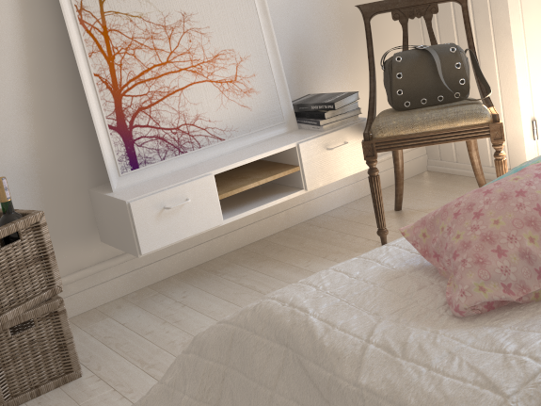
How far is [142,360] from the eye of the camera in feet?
8.77

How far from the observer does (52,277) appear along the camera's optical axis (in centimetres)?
259

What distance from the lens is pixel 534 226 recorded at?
144cm

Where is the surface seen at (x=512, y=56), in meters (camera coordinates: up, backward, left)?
(0.61, -3.47, -1.02)

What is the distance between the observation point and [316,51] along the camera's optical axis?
143 inches

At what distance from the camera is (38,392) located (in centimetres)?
256

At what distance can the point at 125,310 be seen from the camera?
10.2 feet

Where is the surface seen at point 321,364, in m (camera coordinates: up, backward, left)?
(-0.27, -1.42, -0.09)

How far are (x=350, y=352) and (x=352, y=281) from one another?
0.95 feet

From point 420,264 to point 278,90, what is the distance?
5.89ft

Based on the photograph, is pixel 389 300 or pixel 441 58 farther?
pixel 441 58

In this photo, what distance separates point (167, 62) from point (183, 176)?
445 mm

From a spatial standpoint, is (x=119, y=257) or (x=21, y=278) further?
(x=119, y=257)

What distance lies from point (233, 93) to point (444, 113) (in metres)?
0.82

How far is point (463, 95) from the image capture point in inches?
125

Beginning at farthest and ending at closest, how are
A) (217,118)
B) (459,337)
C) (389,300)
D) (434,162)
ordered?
(434,162) > (217,118) > (389,300) > (459,337)

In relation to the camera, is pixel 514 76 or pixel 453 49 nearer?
pixel 453 49

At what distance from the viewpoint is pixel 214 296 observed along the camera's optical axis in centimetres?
307

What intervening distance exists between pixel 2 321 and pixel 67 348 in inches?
9.4

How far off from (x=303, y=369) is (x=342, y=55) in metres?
2.45

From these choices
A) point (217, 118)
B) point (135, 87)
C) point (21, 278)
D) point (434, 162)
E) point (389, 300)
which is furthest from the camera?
point (434, 162)

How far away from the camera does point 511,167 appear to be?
3.68 metres

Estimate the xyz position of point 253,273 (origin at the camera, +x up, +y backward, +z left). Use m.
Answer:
(-0.27, -3.21, 0.07)
